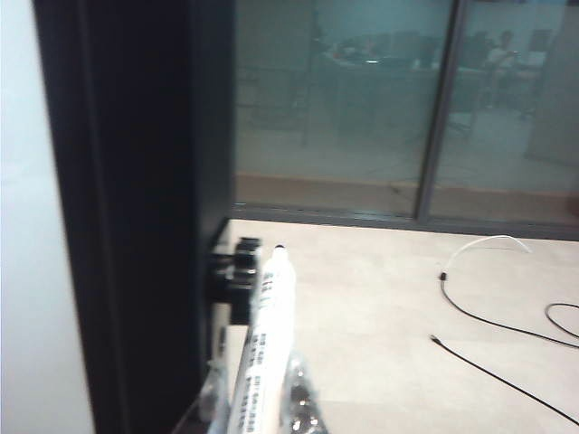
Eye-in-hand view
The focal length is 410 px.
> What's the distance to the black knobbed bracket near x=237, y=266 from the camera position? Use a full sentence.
The range from the camera to the black knobbed bracket near x=237, y=266 is 10 centimetres.
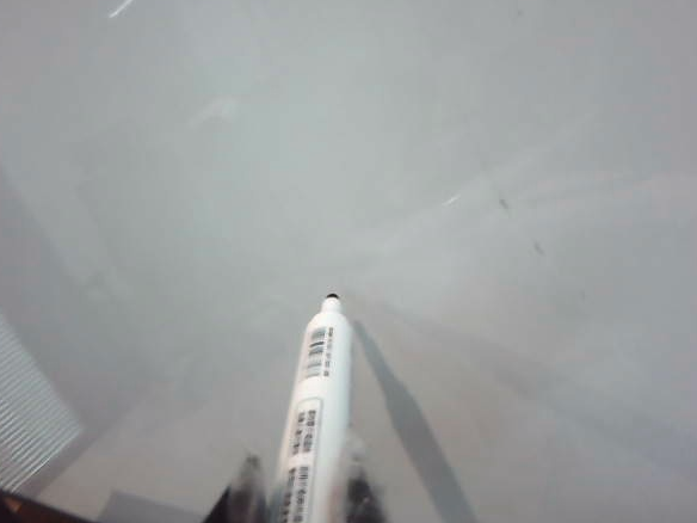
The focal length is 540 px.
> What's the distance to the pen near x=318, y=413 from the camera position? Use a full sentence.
The range from the camera to the pen near x=318, y=413 is 11 centimetres.
